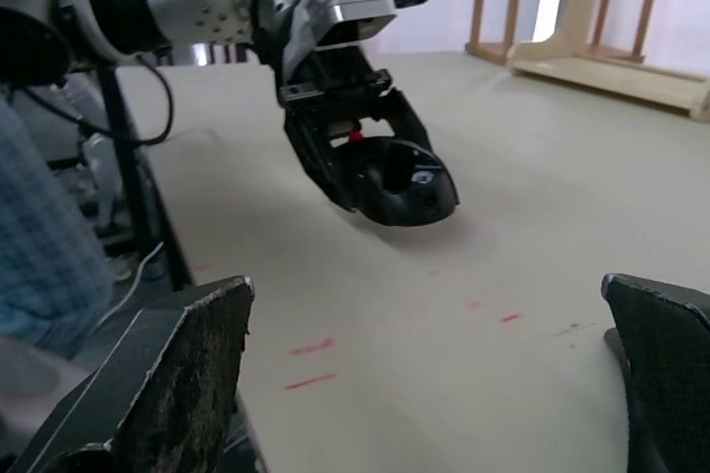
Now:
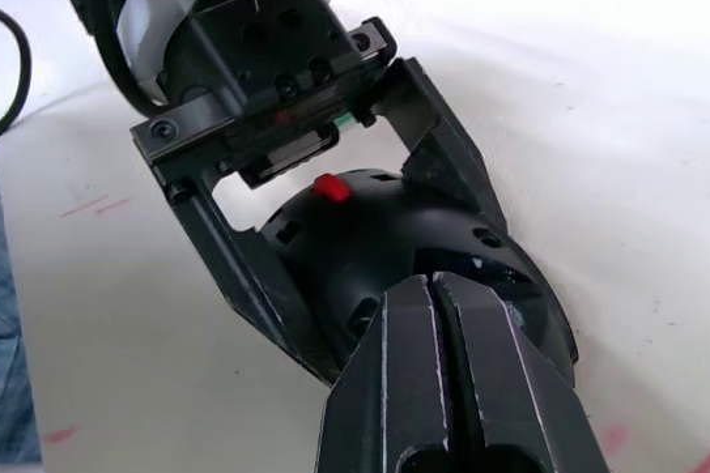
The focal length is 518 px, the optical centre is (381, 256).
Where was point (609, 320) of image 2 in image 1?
[488, 272]
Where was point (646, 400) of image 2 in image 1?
[495, 299]
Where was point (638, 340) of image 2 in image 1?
[499, 281]
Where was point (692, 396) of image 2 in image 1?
[517, 301]
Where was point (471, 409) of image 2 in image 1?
[411, 188]
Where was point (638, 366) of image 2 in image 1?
[496, 289]
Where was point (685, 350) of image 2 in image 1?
[520, 287]
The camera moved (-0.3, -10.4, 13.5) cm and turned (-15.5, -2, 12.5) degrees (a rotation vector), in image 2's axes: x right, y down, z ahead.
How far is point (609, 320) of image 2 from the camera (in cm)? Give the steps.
Match in image 1: (488, 272)
Lens distortion: small
Corrected for the turn = (488, 272) rotated by (15.5, 2, -12.5) degrees = (496, 103)
Shift in y = 103 - 320 = -217 px
Pixels from centre = 103 - 256 = -153 px
Depth = (focal length · move down - pixels from centre · move ahead) / shift = (518 · (-10.4) - (-153) · 13.5) / (-217) = (-5387.2 - (-2065.5)) / (-217) = -3321.7 / (-217) = 15.3 cm
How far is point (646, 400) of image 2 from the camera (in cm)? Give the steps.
Match in image 1: (495, 299)
Lens distortion: small
Corrected for the turn = (495, 299) rotated by (15.5, 2, -12.5) degrees = (508, 130)
Shift in y = 130 - 400 = -270 px
Pixels from centre = 130 - 256 = -126 px
Depth = (focal length · move down - pixels from centre · move ahead) / shift = (518 · (-10.4) - (-126) · 13.5) / (-270) = (-5387.2 - (-1701)) / (-270) = -3686.2 / (-270) = 13.7 cm
